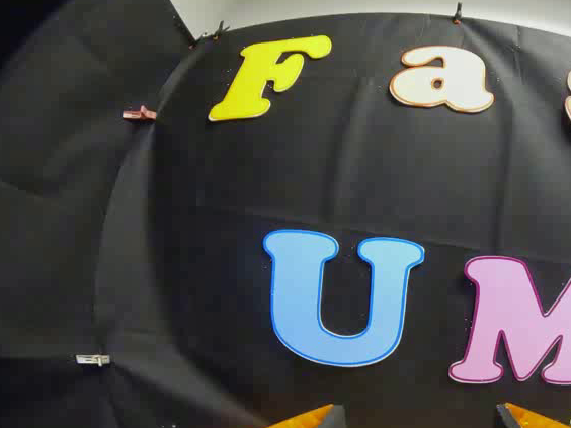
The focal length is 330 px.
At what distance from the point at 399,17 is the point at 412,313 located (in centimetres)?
84.7

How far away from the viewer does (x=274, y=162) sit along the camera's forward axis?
69.9cm

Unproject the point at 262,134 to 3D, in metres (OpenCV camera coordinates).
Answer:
(-0.063, -0.205, 0.731)

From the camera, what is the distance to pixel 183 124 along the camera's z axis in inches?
33.21

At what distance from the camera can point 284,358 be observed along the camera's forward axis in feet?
2.04

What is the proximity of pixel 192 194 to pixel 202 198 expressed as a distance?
3.7cm

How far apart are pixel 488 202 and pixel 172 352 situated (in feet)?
2.65

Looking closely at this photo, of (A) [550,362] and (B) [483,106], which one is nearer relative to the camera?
(A) [550,362]

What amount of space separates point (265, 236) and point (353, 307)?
24.0cm

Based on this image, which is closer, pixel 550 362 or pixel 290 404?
pixel 550 362

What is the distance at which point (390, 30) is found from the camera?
2.285ft

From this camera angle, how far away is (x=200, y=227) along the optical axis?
2.421 ft

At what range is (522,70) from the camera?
55.1cm

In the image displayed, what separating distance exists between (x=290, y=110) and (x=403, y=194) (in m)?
0.35

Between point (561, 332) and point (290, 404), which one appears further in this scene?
point (290, 404)

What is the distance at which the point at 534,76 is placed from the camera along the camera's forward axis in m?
0.54

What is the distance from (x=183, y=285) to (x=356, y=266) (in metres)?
0.41

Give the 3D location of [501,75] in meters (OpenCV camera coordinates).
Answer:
(0.441, -0.392, 0.563)

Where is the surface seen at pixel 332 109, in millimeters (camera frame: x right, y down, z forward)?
(86, -261, 682)

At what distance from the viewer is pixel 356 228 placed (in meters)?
0.60

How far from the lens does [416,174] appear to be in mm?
583
